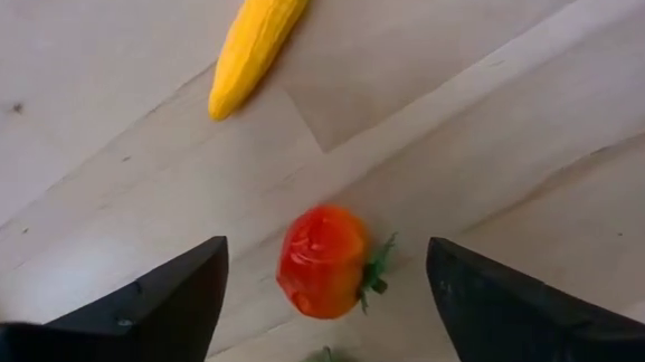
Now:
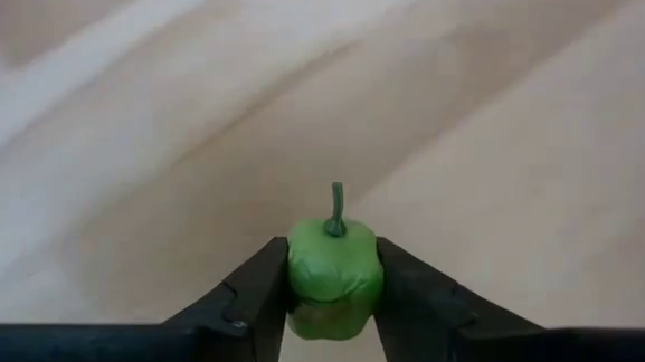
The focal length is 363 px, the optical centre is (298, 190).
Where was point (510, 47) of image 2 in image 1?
out of view
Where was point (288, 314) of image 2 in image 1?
on the gripper
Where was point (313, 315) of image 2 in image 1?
moved
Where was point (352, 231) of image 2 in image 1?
moved
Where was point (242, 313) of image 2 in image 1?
on the gripper
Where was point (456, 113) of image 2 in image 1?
out of view
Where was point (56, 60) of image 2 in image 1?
[357, 147]
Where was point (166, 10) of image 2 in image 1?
[461, 99]
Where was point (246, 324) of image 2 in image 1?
on the gripper
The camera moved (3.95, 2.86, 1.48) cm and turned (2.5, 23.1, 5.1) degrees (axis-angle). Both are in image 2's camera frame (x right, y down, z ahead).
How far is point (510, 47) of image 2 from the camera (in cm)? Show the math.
In image 1: out of view, so can't triangulate
Depth by eye ≈ 13.4 cm
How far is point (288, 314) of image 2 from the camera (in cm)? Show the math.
In image 1: it moves with the camera, so can't triangulate
Depth by eye ≈ 9.4 cm
